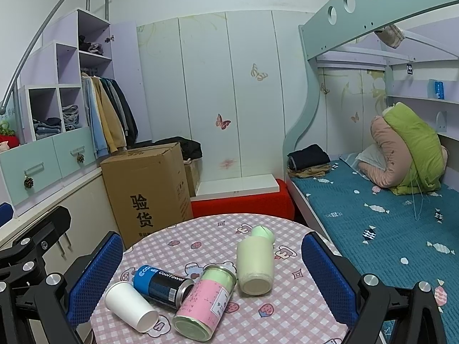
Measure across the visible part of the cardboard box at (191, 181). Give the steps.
Physical size ≈ 28.7 cm
Edges: (191, 197), (192, 160)
Apparent size = √((192 - 191)² + (197 - 160)²) = 37 px
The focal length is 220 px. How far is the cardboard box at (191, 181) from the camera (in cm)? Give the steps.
Depth = focal length · physical size / apparent size = 220 · 28.7 / 37 = 170.6 cm
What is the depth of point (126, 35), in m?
1.544
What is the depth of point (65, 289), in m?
0.061
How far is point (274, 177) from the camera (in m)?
1.913
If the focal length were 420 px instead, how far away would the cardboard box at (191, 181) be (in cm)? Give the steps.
Depth = focal length · physical size / apparent size = 420 · 28.7 / 37 = 325.8 cm
